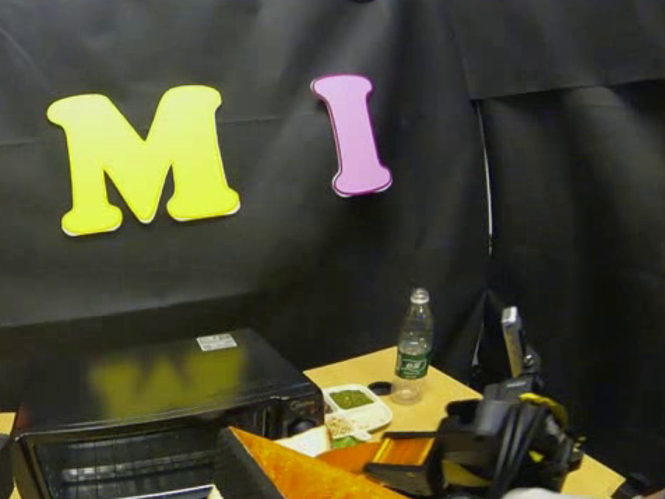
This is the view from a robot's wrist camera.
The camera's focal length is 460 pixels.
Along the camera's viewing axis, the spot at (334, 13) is 938 millimetres out.
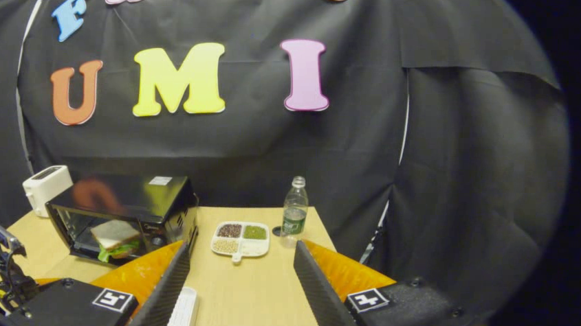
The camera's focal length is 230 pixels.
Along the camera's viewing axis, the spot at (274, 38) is 661 millimetres out.
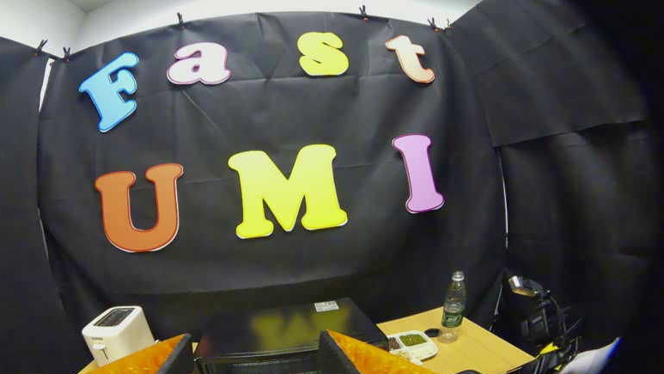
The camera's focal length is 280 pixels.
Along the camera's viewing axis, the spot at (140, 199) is 680 millimetres out.
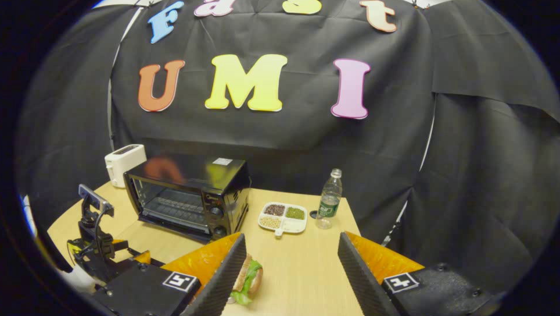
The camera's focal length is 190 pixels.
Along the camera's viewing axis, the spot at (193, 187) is 409 millimetres out.
